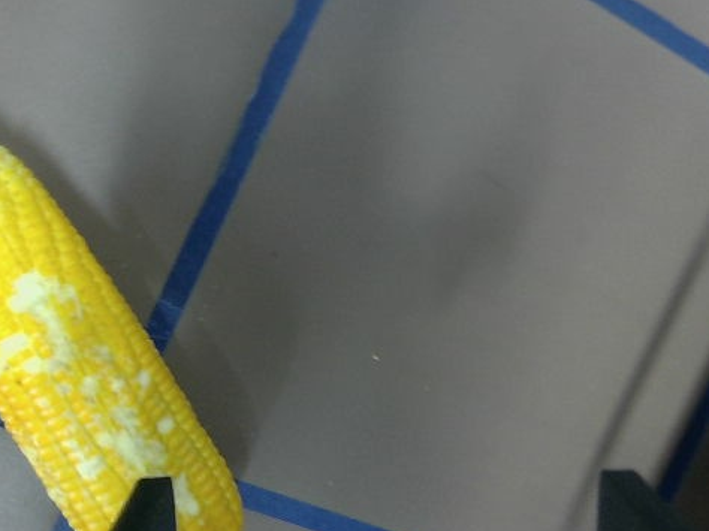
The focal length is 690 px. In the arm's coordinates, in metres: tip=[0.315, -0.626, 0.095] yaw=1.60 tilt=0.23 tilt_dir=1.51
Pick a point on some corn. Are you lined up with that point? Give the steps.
Corn: at (38, 344)
Going straight down, the gripper lands at: (302, 361)
Offset right in the picture ≈ -0.085 m
Offset up in the picture ≈ 0.022 m
Picture right, in the arm's axes = (cos(yaw), sin(yaw)) = (cos(1.60), sin(1.60)) = (-0.029, 1.000)
Picture up, in the arm's axes = (-sin(yaw), cos(yaw)) = (-1.000, -0.029)
Move = offset right × picture right + offset up × picture up = -0.085 × (-0.029, 1.000) + 0.022 × (-1.000, -0.029) = (-0.020, -0.086) m
Goal = tip + move = (0.315, -0.626) + (-0.020, -0.086) = (0.295, -0.712) m
Distance to move = √((-0.020)² + (-0.086)²) = 0.088 m
Lined up (within 0.02 m)? 0.088 ≥ 0.02, so no
